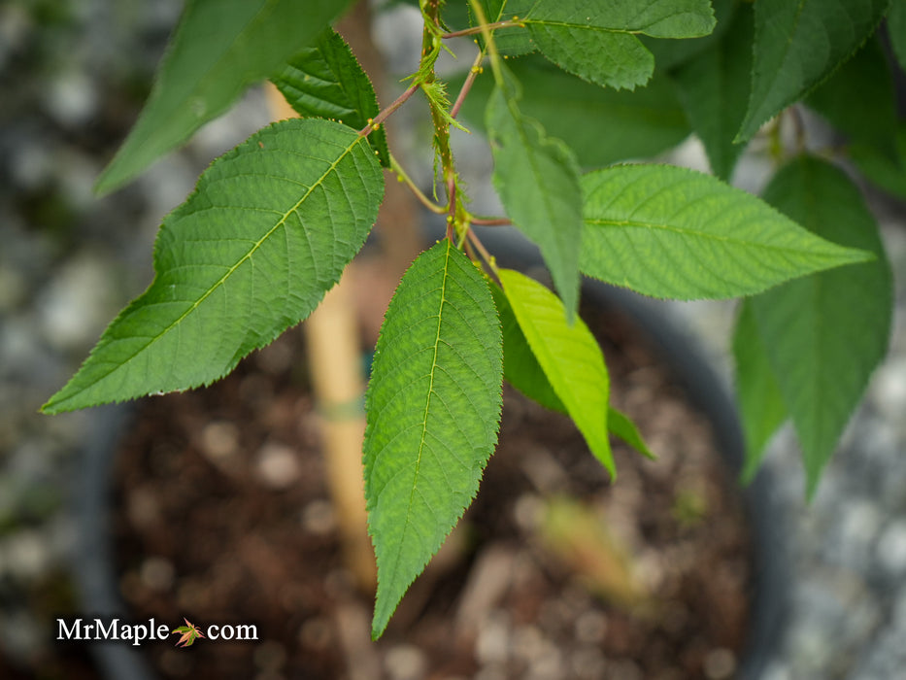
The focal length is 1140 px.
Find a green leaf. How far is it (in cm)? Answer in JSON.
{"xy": [428, 415], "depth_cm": 27.4}
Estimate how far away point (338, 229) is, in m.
0.271
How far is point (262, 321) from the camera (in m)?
0.266
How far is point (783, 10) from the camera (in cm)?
28.4
